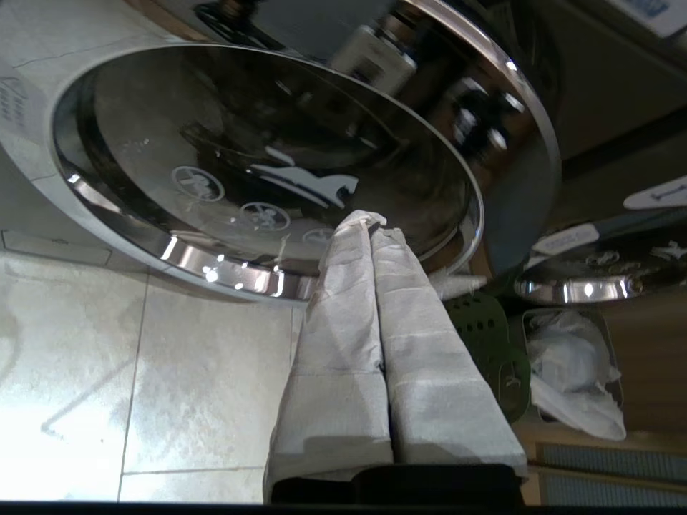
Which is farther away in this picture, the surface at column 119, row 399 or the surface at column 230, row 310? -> the surface at column 230, row 310
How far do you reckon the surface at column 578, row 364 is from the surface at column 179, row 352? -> around 81.2 cm
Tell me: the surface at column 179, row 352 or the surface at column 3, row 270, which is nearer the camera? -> the surface at column 3, row 270
